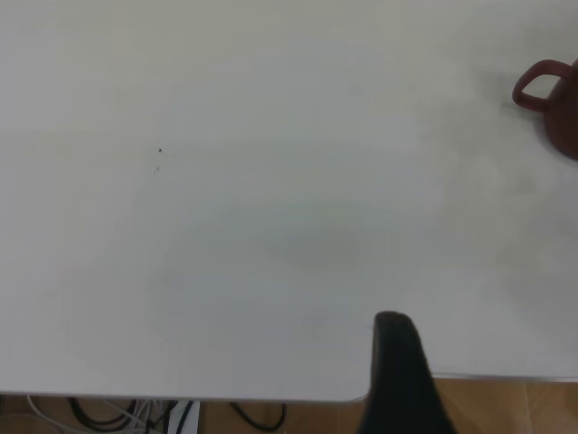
1. How far away from the viewer does the spot at (517, 101) sit?
0.561 meters
2. How far away from the viewer does the cup at (556, 100) sit?
0.537 meters
3. How far away from the viewer does the spot at (561, 19) sit?
0.624 meters
4. How far away from the viewer does the spot at (275, 271) sit?
0.508 meters
5. How far away from the viewer does the spot at (60, 14) sit?
0.638 meters
6. How far away from the viewer does the spot at (548, 83) sit?
0.588 meters
